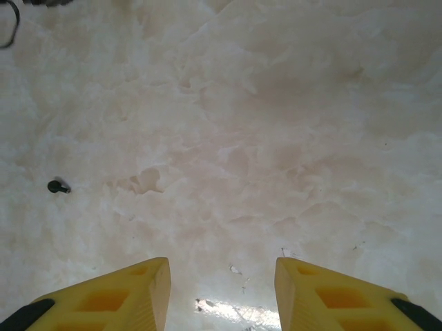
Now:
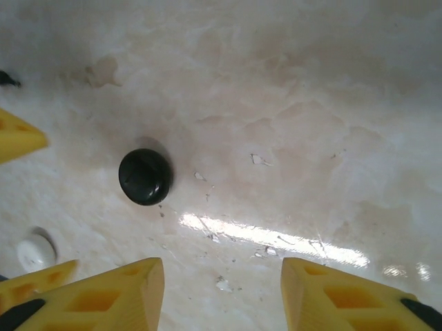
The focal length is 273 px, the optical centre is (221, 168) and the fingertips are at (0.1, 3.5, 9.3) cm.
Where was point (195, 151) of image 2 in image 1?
[230, 247]
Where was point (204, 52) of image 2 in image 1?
[234, 165]
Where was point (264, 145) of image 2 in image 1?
[292, 240]
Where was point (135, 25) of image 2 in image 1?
[175, 145]
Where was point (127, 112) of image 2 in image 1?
[167, 214]
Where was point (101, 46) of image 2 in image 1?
[145, 161]
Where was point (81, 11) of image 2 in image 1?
[130, 134]
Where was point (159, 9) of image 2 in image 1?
[195, 134]
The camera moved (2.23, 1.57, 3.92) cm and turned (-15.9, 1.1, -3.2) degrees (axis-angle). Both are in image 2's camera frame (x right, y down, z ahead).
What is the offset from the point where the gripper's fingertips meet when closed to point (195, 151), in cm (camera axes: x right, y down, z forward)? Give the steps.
Same point in image 1: (230, 247)
Lens distortion: small
Corrected for the turn = (230, 247) rotated by (15.9, -1.1, 3.2) degrees = (222, 169)
Shift in x = 222 - 195 = 27 px
Pixels from centre = 222 - 221 = 1 px
Depth = (focal length * move right - pixels from centre * move ahead) / shift = (273 * 2.23 - 1 * 3.92) / 27 = (608.79 - 3.92) / 27 = 604.87 / 27 = 22.4 cm
Right of the camera = (x - centre x) * depth / focal length = (195 - 221) * 22.4 / 273 = -2.1 cm
Down from the camera = (y - centre y) * depth / focal length = (151 - 168) * 22.4 / 273 = -1.4 cm
Offset = (right, down, depth) - fingertips = (-2.1, -1.4, 22.4) - (0.1, 3.5, 9.3) = (-2.2, -4.9, 13.1) cm
Is that point where the fingertips would close? no
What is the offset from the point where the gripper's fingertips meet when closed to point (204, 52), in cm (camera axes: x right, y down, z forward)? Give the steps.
Same point in image 1: (234, 165)
Lens distortion: small
Corrected for the turn = (234, 165) rotated by (15.9, -1.1, 3.2) degrees = (232, 88)
Shift in y = 88 - 52 = 36 px
Pixels from centre = 88 - 168 = -80 px
Depth = (focal length * move down - pixels from centre * move ahead) / shift = (273 * 1.57 - (-80) * 3.92) / 36 = (428.61 - (-313.6)) / 36 = 742.21 / 36 = 20.6 cm
Right of the camera ~ -1.2 cm
Down from the camera ~ -8.9 cm
Offset = (right, down, depth) - fingertips = (-1.2, -8.9, 20.6) - (0.1, 3.5, 9.3) = (-1.3, -12.4, 11.3) cm
Is that point where the fingertips would close? no
